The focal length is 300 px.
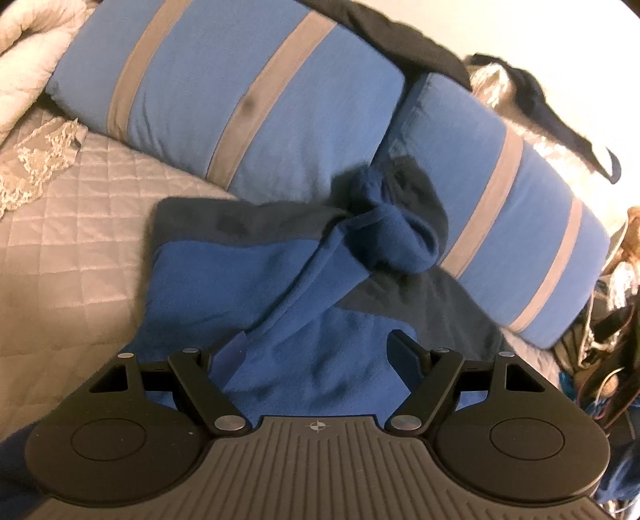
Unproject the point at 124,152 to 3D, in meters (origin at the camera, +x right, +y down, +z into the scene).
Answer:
(-0.291, -0.176, 0.361)

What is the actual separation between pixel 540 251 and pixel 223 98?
0.566 meters

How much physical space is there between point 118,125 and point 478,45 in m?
0.806

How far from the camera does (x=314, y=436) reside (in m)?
0.056

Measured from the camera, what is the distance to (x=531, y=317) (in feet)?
1.559

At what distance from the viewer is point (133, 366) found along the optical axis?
7.6cm

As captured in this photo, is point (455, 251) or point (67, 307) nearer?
point (67, 307)

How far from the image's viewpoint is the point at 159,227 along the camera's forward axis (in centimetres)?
27.2

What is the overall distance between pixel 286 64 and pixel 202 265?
0.947 ft

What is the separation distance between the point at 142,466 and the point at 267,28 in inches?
17.95

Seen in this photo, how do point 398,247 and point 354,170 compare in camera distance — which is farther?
point 354,170

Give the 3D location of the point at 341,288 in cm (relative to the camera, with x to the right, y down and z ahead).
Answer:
(2.5, 1.9, 29.4)

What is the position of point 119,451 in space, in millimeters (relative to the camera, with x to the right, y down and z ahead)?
(-41, 38, 43)

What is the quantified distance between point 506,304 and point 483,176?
0.783ft

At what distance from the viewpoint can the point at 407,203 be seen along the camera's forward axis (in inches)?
14.24

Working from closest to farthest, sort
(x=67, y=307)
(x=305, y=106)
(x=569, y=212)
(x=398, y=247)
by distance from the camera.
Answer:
(x=67, y=307), (x=398, y=247), (x=305, y=106), (x=569, y=212)

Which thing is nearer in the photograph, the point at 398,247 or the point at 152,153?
the point at 398,247

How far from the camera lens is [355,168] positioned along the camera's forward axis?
39.7 cm

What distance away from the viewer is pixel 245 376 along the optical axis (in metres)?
0.207

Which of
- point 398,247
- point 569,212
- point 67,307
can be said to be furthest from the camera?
point 569,212

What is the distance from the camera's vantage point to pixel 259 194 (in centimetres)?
40.2

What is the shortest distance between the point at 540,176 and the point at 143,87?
0.644m

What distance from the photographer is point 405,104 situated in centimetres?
39.9
